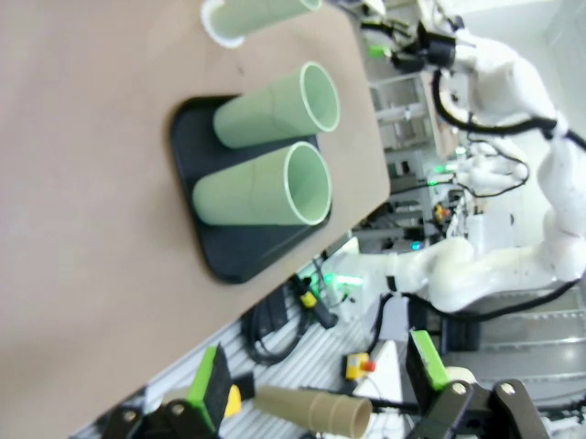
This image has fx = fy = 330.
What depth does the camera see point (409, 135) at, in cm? 372.0
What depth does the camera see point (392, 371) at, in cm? 116.2
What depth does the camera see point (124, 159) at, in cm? 33.8
